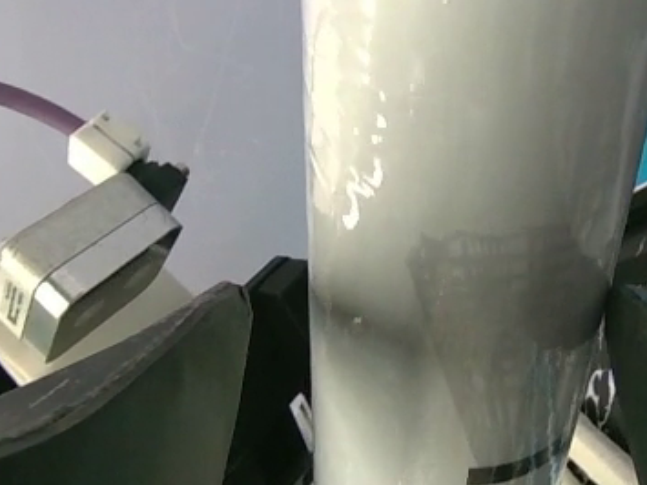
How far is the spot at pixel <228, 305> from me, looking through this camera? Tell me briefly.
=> Estimated at 14.1cm.
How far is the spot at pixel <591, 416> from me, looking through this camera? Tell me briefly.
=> Estimated at 46.5cm.
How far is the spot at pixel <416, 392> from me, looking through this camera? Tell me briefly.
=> Estimated at 13.1cm.
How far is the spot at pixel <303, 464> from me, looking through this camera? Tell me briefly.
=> Estimated at 29.0cm.
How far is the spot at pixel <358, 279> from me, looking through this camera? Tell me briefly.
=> Estimated at 12.4cm.
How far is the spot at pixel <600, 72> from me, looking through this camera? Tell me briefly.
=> Estimated at 10.0cm.
